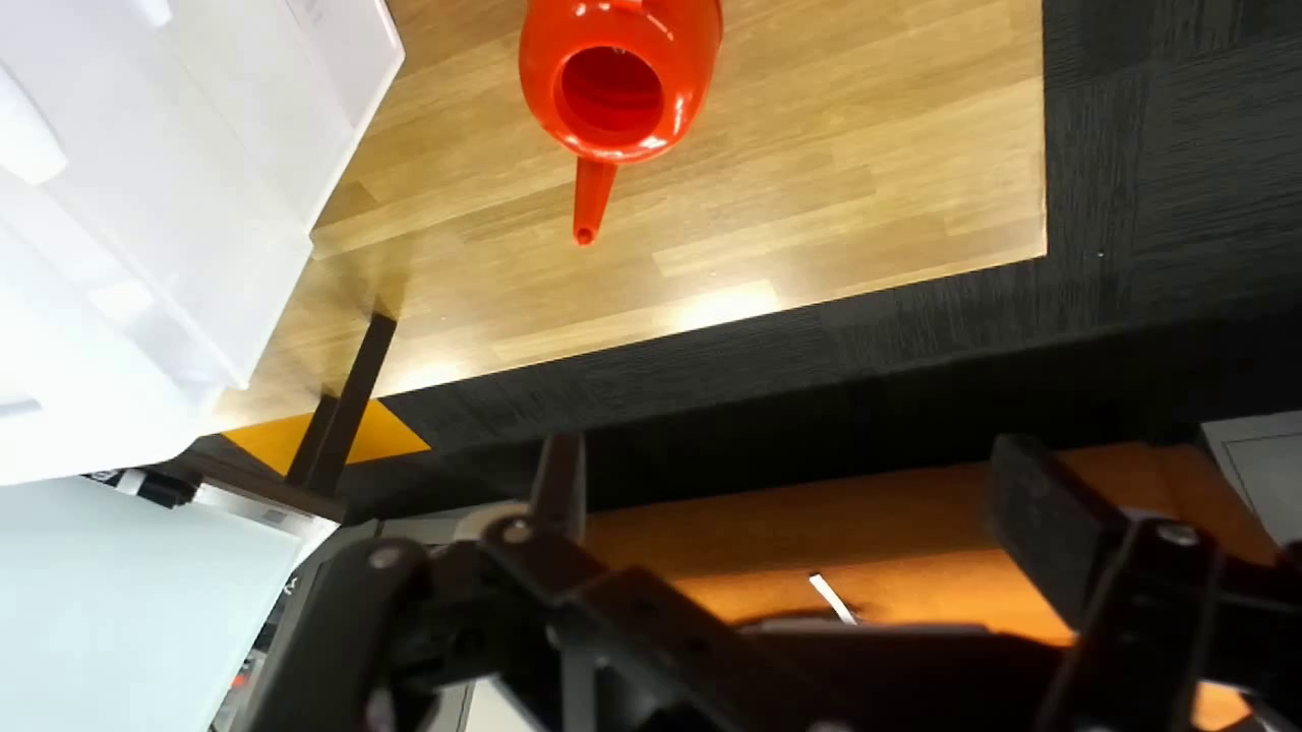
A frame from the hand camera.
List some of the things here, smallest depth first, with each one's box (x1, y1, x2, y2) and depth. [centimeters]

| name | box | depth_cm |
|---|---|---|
| white plastic bin | [0, 0, 403, 483] | 22.9 |
| red teapot | [519, 0, 722, 246] | 41.4 |

